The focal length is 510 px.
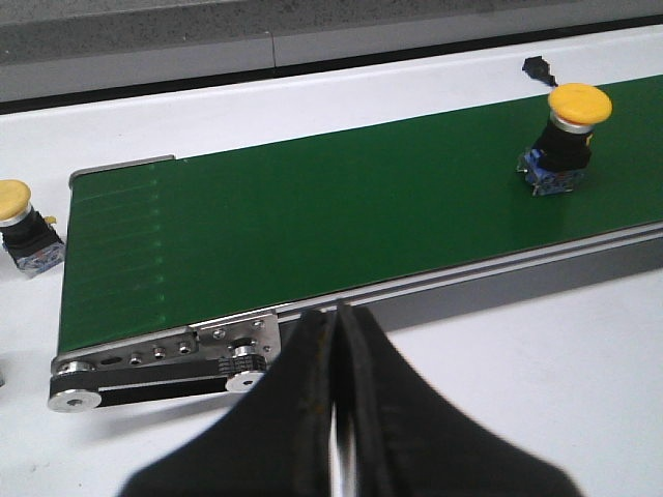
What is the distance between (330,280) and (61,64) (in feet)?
1.256

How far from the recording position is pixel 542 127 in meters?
0.425

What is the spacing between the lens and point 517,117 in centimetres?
43.5

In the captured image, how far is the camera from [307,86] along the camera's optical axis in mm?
574

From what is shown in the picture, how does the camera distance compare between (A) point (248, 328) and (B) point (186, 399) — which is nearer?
(A) point (248, 328)

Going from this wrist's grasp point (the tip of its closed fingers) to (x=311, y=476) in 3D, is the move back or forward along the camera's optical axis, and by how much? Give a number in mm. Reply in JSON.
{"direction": "back", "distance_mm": 63}

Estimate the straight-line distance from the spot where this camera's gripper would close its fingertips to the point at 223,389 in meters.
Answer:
0.230

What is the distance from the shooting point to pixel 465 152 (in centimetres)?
40.7

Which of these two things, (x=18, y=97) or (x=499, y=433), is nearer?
(x=499, y=433)

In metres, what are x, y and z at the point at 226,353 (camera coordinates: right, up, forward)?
(-0.067, -0.080, 0.326)

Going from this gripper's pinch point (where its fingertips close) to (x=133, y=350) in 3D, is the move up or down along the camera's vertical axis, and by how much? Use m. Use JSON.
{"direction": "down", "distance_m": 0.040}

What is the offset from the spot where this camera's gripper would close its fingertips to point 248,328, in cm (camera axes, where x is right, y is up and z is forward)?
(-5.3, -3.1, 20.5)

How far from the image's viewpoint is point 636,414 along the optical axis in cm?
34.8

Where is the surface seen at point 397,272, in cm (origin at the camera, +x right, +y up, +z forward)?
(4.3, -3.0, 33.5)

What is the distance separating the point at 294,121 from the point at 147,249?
24.3cm

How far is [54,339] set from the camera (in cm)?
38.0

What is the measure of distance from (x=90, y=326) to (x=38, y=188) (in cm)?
22.7

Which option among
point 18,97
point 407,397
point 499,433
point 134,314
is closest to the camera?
point 407,397

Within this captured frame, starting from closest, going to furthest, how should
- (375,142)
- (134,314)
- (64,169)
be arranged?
(134,314) → (375,142) → (64,169)

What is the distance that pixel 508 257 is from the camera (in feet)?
1.137

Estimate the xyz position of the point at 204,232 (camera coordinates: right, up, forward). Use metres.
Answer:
(-0.089, -0.003, 0.357)

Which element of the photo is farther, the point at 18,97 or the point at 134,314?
the point at 18,97

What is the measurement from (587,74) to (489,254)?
0.369 meters

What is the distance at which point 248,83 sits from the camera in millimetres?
576

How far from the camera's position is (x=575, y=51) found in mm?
622

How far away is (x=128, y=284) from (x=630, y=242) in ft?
1.122

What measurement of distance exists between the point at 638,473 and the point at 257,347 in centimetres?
25.5
